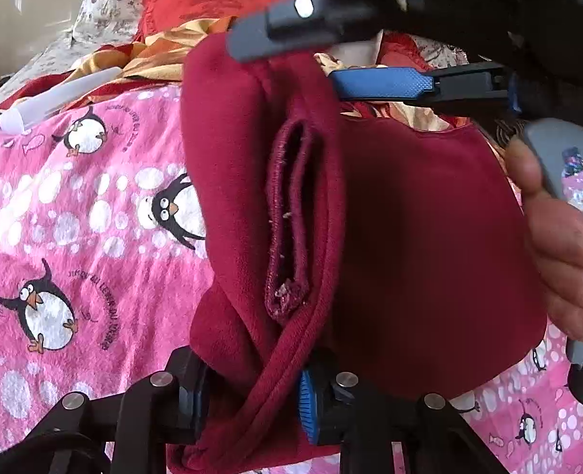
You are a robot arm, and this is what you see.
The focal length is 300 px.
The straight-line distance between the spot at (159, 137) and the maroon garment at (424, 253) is 20.8 centimeters.
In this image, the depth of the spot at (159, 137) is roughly 18.9 centimeters.
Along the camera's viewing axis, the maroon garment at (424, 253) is 20.0 centimeters out.
